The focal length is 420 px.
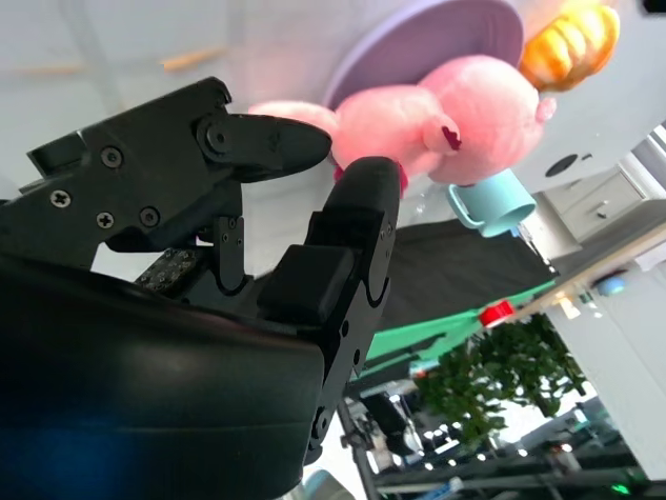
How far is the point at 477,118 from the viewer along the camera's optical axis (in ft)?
1.00

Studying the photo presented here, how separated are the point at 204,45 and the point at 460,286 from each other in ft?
3.03

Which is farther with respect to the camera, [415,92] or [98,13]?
[415,92]

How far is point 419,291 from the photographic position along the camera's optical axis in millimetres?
1025

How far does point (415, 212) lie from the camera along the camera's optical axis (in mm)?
639

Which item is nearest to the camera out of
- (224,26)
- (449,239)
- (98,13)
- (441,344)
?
(98,13)

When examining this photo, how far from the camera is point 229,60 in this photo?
284 millimetres

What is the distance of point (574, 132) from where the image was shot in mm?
611

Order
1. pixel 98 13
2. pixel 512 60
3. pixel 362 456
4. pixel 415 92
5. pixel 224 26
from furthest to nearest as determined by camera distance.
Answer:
1. pixel 362 456
2. pixel 512 60
3. pixel 415 92
4. pixel 224 26
5. pixel 98 13

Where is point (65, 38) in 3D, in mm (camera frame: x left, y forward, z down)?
(148, 229, -117)

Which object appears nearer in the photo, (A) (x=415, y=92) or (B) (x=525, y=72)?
(A) (x=415, y=92)

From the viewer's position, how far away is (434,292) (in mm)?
1037

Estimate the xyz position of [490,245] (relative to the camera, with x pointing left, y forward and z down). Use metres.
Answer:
(-0.434, 1.138, -0.011)

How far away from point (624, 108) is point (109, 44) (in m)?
0.69

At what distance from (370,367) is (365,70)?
108.5 cm

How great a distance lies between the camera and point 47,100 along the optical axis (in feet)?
0.83

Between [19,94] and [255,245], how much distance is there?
12.34 inches

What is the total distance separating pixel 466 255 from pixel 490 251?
0.08 meters

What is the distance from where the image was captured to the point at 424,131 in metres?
0.29

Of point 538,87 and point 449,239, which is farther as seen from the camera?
point 449,239

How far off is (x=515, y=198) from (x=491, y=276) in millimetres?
656

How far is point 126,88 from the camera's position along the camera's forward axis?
0.27 metres

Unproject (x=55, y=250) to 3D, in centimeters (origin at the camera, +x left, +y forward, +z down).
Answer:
(4.6, 6.8, 0.0)
